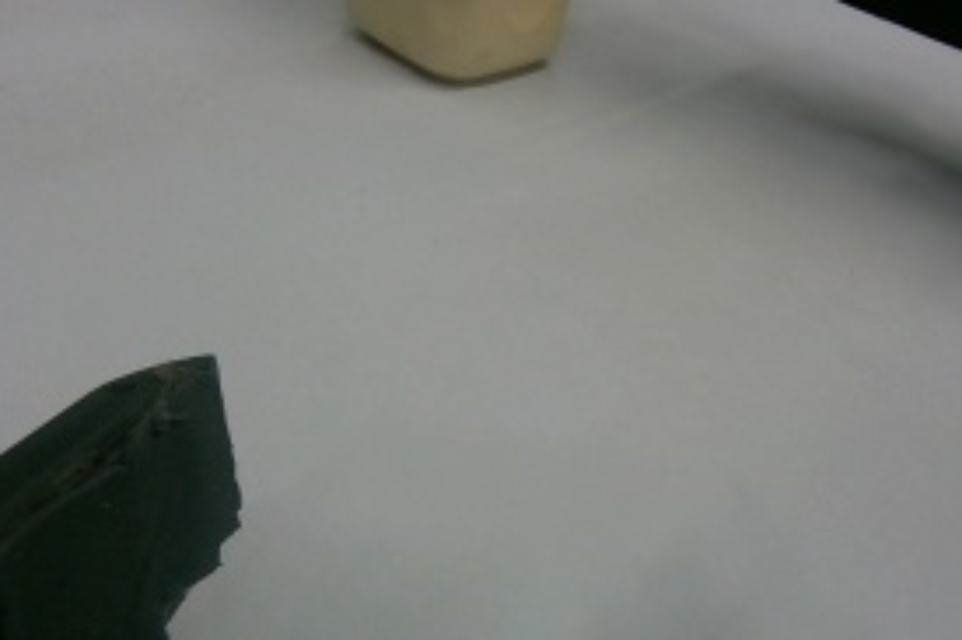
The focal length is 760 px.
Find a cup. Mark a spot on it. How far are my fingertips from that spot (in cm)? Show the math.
Where the fingertips would meet: at (596, 411), depth ≈ 11.4 cm
Cup: at (463, 1), depth ≈ 30.4 cm
Ahead = object depth - fingertip depth = 30.4 - 11.4 = 19.0 cm
Right of the fingertips ≈ -3.7 cm
Down from the fingertips ≈ -15.2 cm
Distance = √(ahead² + right² + down²) = √(19.0² + (-3.7)² + (-15.2)²) = 24.6 cm
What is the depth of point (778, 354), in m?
0.24
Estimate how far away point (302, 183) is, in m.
0.26
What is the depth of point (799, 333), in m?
0.25
